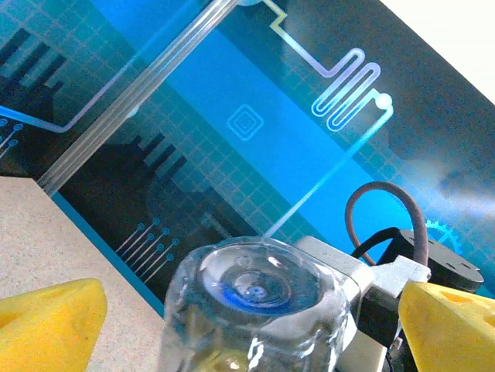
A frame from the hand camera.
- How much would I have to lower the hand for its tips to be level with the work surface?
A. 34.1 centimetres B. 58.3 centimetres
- A.
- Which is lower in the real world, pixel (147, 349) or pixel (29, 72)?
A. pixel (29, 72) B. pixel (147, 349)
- B.
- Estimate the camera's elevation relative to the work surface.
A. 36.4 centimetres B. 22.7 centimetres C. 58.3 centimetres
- A.
